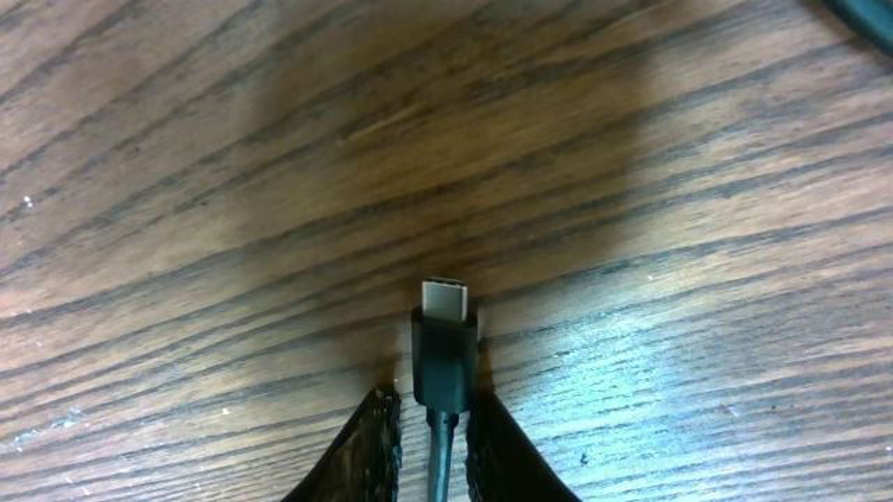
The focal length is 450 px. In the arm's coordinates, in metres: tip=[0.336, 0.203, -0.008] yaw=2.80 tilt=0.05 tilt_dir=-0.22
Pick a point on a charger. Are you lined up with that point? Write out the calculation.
Charger: pixel (444, 342)
Going straight down, the gripper lands at: (441, 415)
Gap right in the picture ≈ 0.001 m
Gap up in the picture ≈ 0.022 m
Picture right, in the arm's axes = (cos(yaw), sin(yaw)) = (cos(2.80), sin(2.80)) = (-0.942, 0.335)
Picture up, in the arm's axes = (-sin(yaw), cos(yaw)) = (-0.335, -0.942)
Move = gap right × picture right + gap up × picture up = 0.001 × (-0.942, 0.335) + 0.022 × (-0.335, -0.942) = (-0.008, -0.020) m
Goal = tip + move = (0.336, 0.203) + (-0.008, -0.020) = (0.328, 0.183) m
Distance to move = √((-0.008)² + (-0.020)²) = 0.022 m
Lined up (within 0.02 m)? 0.022 ≥ 0.02, so no
